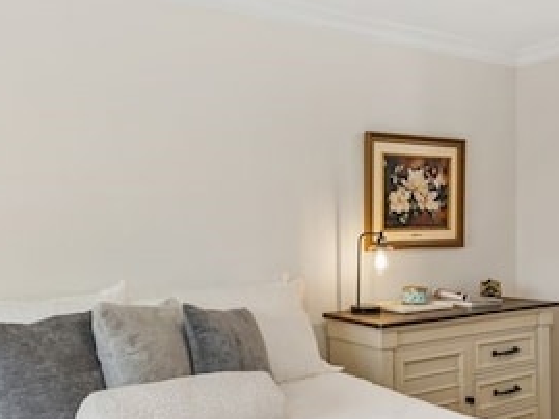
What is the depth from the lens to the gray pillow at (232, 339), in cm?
214.6
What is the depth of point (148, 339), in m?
1.979
